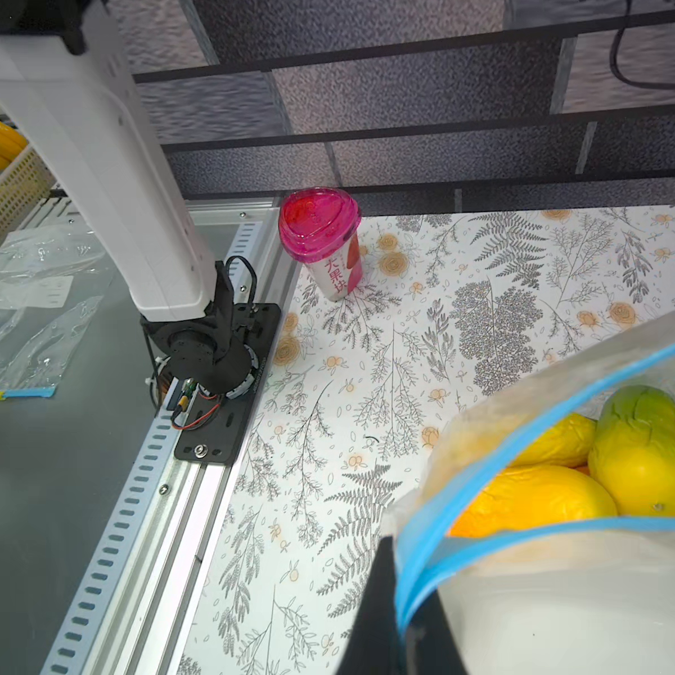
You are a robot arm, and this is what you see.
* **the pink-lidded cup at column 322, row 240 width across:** 8.7 centimetres
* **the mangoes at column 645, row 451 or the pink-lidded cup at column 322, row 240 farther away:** The pink-lidded cup
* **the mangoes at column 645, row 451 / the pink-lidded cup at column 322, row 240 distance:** 33.9 centimetres
